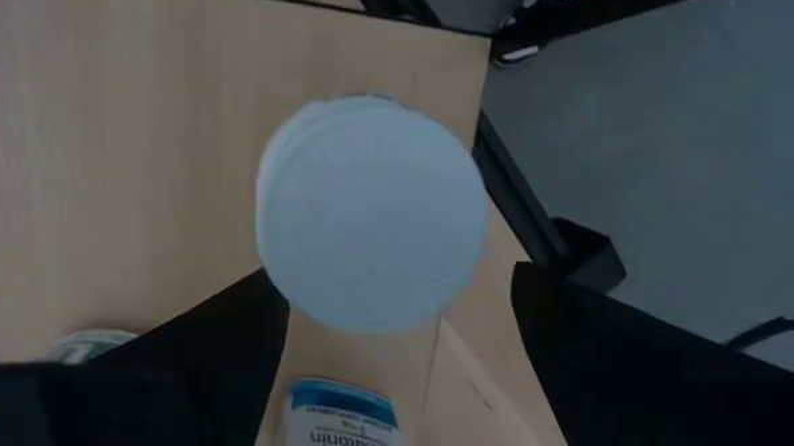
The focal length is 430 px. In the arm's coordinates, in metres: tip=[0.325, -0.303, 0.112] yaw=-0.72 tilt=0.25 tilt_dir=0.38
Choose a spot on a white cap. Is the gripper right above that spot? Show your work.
White cap: at (373, 206)
Going straight down, the gripper lands at: (409, 284)
Error right in the image: about -0.013 m
Error up in the image: about 0.024 m
Image right, in the arm's axes = (cos(yaw), sin(yaw)) = (cos(-0.72), sin(-0.72)) = (0.752, -0.659)
Image up, in the arm's axes = (-sin(yaw), cos(yaw)) = (0.659, 0.752)
Move = error right * image right + error up * image up = -0.013 * (0.752, -0.659) + 0.024 * (0.659, 0.752) = (0.006, 0.027) m
Target = tip + move = (0.325, -0.303) + (0.006, 0.027) = (0.331, -0.276) m
Length of the move = sqrt(0.006^2 + 0.027^2) = 0.028 m
Lined up (within 0.02 m)? 0.028 >= 0.02, so no
